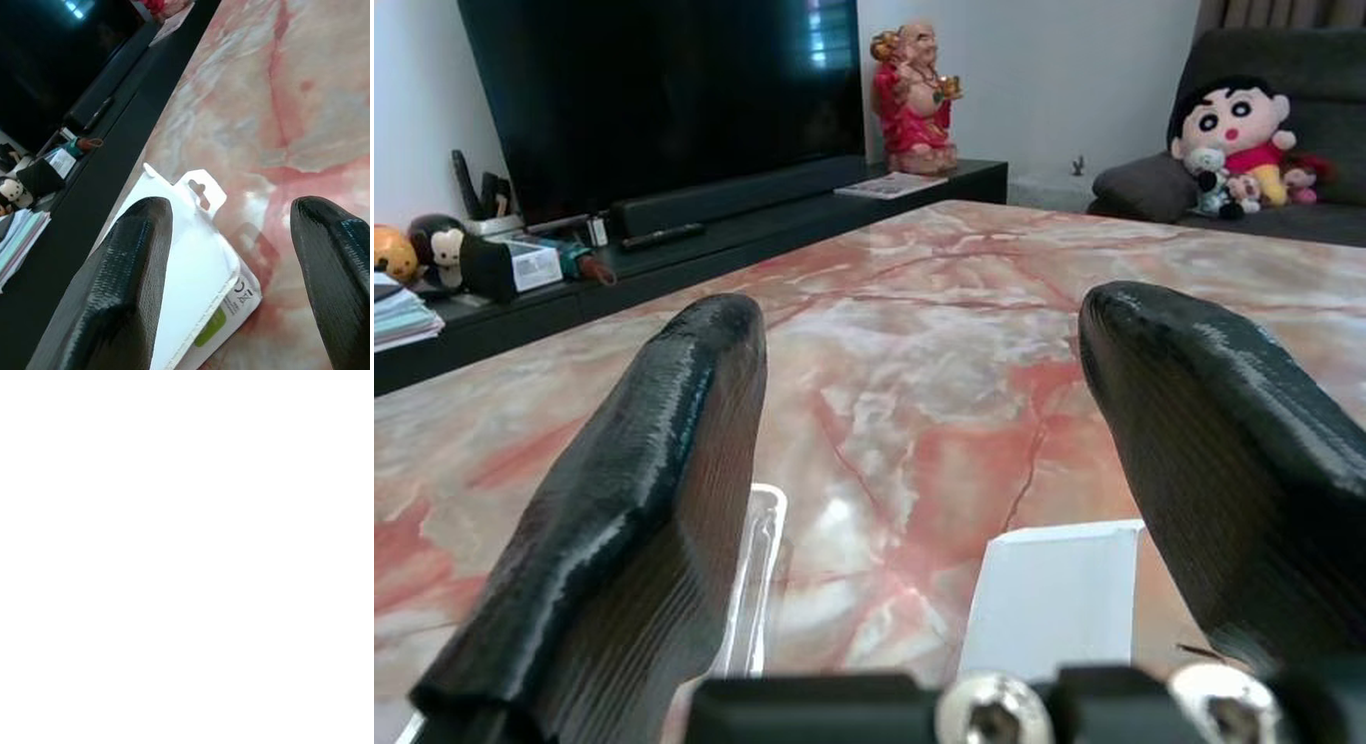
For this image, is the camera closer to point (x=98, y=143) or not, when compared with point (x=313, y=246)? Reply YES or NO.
NO.

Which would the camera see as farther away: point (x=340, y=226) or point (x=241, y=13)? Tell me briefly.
Farther: point (x=241, y=13)

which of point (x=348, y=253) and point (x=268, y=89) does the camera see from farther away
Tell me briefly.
I'd go with point (x=268, y=89).

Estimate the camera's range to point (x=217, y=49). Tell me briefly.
I'd say 0.42 m.

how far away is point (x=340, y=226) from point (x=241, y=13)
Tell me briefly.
Estimated: 0.47 m.

